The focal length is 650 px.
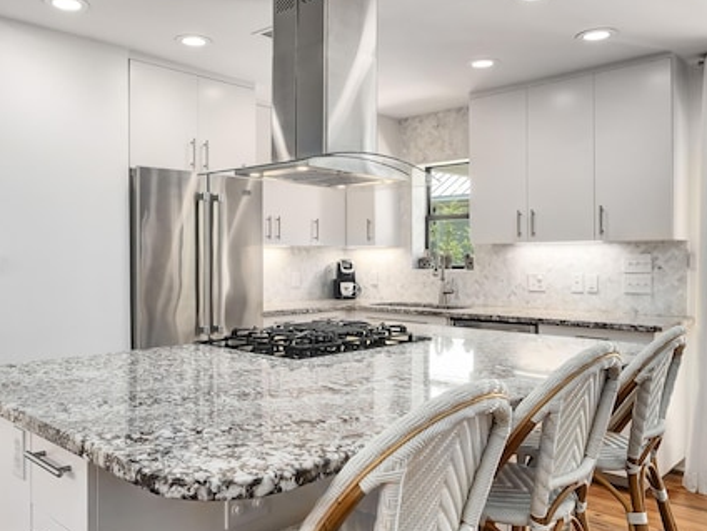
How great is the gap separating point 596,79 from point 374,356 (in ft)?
8.67

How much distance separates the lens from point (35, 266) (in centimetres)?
310

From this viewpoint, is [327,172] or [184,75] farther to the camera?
[184,75]

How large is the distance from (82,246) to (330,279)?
2.42m

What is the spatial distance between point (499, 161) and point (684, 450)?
6.62 ft

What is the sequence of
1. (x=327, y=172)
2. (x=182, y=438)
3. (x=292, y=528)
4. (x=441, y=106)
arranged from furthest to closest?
(x=441, y=106) > (x=327, y=172) > (x=292, y=528) > (x=182, y=438)

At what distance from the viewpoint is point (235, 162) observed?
4.07 metres

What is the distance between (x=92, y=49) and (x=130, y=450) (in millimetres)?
2843

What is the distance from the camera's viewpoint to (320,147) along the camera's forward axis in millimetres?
2416

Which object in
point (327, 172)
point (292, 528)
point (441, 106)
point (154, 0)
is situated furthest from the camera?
point (441, 106)

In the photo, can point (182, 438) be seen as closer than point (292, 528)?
Yes

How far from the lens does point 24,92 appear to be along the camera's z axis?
3.04 m

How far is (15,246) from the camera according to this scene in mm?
3020

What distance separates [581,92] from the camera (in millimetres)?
3953

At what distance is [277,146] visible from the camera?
2580mm

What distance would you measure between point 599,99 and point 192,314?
2695 mm

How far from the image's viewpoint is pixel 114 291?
11.2 feet

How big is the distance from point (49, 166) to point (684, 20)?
316cm

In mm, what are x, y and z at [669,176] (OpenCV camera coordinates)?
(1721, -491, 3640)

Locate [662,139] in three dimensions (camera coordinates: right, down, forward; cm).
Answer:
(169, -70, 365)

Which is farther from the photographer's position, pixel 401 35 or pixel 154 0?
pixel 401 35

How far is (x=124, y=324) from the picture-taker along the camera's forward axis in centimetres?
348

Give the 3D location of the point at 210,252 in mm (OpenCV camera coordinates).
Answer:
(-845, -75, 3793)
